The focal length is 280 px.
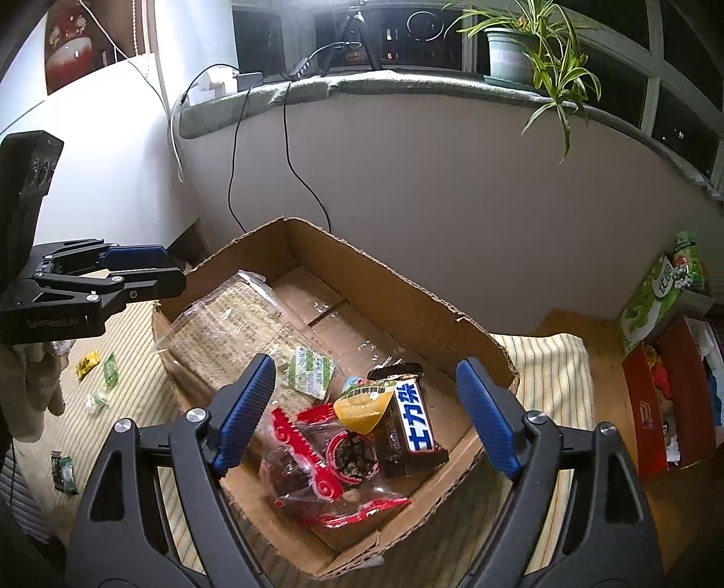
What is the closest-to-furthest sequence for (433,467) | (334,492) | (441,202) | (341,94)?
(334,492), (433,467), (341,94), (441,202)

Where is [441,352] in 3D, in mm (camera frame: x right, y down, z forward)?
(57, 49, 195)

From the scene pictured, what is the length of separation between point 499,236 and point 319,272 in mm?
370

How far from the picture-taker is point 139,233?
508 mm

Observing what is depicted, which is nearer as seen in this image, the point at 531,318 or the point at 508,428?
the point at 508,428

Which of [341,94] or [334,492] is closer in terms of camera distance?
[334,492]

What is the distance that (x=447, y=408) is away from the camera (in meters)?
0.183

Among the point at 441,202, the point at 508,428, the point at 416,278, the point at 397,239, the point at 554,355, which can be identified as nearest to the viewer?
the point at 508,428

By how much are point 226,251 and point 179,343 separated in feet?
0.371

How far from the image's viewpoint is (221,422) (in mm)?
69

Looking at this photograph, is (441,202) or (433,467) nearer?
(433,467)

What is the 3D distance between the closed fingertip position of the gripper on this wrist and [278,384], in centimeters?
6.7

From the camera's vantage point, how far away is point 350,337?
237 mm

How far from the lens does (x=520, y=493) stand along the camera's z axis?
44 millimetres

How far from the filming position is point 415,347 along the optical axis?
8.54 inches

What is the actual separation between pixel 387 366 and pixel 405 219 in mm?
375

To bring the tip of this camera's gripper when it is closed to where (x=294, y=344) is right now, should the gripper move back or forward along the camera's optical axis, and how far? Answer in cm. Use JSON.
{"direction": "forward", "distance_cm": 4.7}

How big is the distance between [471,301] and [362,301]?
1.461 feet

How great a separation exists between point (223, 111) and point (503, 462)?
65.7 centimetres

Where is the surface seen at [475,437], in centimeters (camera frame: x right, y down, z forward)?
(7.1, 9.8, 15.0)

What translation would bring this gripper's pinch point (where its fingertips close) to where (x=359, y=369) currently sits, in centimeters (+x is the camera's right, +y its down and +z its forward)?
(-0.5, 3.0, 8.5)

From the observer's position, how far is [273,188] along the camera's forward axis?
54.7cm

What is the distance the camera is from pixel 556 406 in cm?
16.8

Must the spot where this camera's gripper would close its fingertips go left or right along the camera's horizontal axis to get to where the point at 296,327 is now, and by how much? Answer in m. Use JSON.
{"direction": "left", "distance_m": 0.046}

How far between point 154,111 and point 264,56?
63.7 centimetres

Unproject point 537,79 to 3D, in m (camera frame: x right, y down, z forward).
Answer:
(0.233, -0.277, 0.241)

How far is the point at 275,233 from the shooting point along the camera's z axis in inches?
10.74
